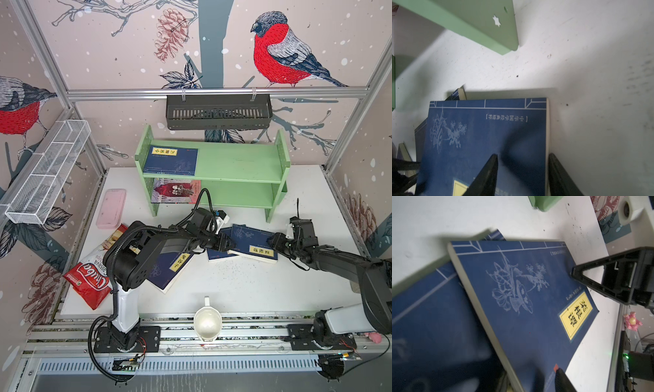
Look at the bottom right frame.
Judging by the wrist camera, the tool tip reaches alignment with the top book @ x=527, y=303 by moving up.
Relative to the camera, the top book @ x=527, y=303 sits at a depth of 4 in.
